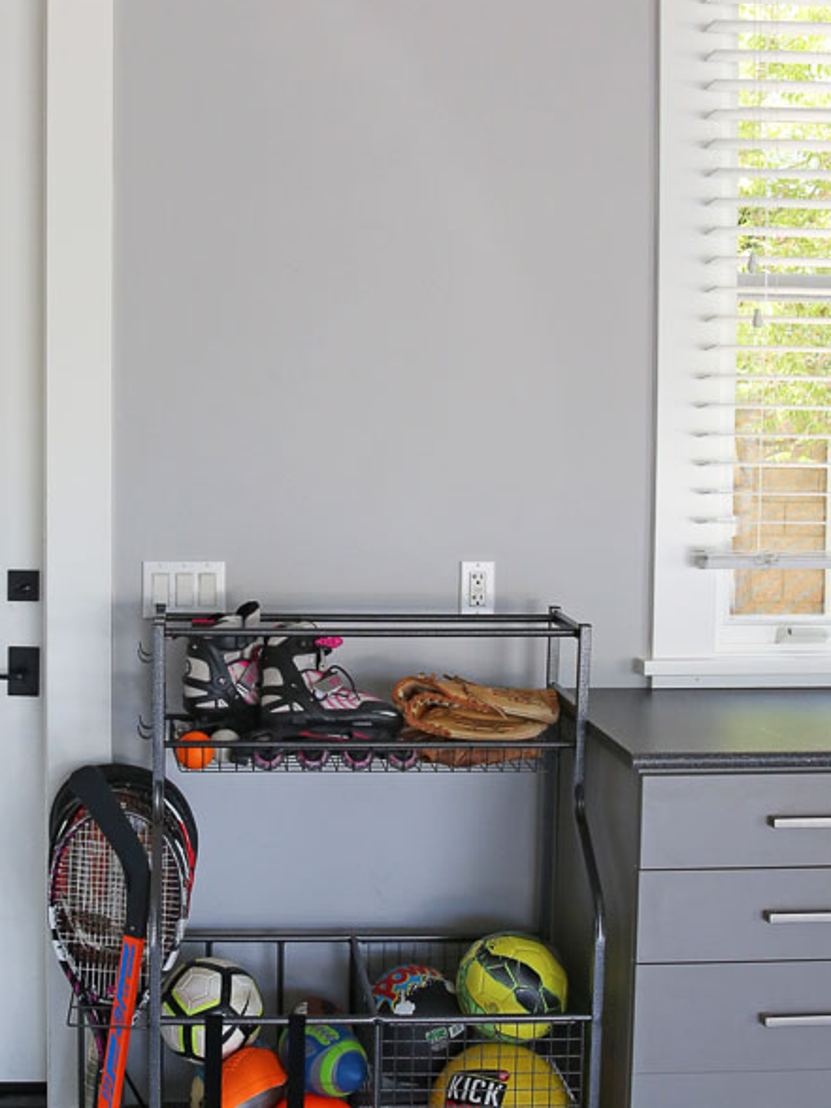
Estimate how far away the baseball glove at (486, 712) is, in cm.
211.5
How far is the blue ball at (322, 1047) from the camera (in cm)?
212.9
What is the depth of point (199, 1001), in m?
2.14
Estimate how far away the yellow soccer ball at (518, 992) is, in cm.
213.3
